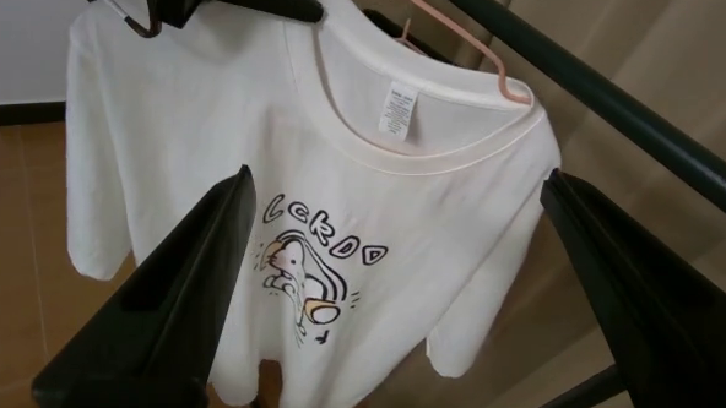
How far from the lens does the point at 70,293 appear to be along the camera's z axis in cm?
115.4

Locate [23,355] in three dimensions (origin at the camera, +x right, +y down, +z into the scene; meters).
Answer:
(-0.869, 0.390, 1.018)

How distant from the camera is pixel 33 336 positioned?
1.053 m

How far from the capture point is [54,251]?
1.220 metres

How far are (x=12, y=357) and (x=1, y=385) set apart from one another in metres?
0.068

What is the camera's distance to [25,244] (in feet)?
3.952

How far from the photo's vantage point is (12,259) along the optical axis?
116.4 centimetres

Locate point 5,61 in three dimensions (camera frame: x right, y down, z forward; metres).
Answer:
(-1.162, -0.463, 1.291)

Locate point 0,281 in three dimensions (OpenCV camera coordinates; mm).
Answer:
(-1017, 217, 1116)

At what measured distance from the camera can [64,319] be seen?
110.2cm

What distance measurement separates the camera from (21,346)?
103.2 centimetres

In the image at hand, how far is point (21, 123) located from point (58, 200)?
1.227 ft

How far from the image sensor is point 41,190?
133.5 centimetres

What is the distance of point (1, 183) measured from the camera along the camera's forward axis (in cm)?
130.9
